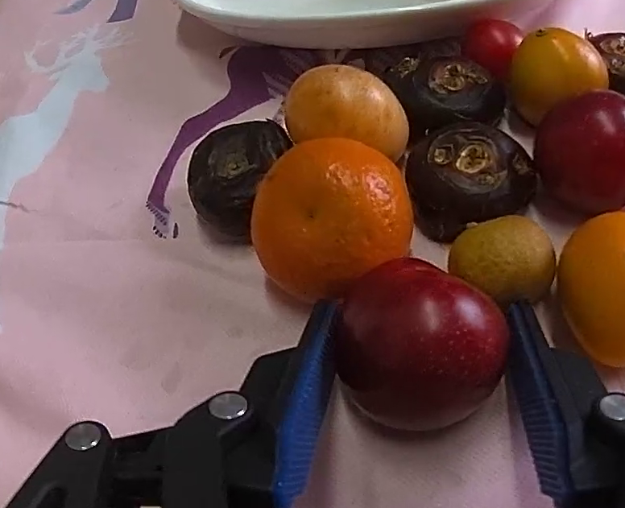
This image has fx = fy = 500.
- Distance (point (x=171, y=1), point (x=105, y=351)) (cm): 26
- point (x=237, y=6) distance from lens (cm): 26
- Euclidean point (x=124, y=47)–point (x=265, y=73) (cm): 12
- camera-to-point (x=124, y=47) distance (cm): 27
- camera range to point (x=105, y=351) (cm): 15
- depth of point (x=109, y=322) (cm): 16
- camera depth of point (x=171, y=1) (cm): 31
- point (x=109, y=322)–point (x=237, y=6) distance (cm): 19
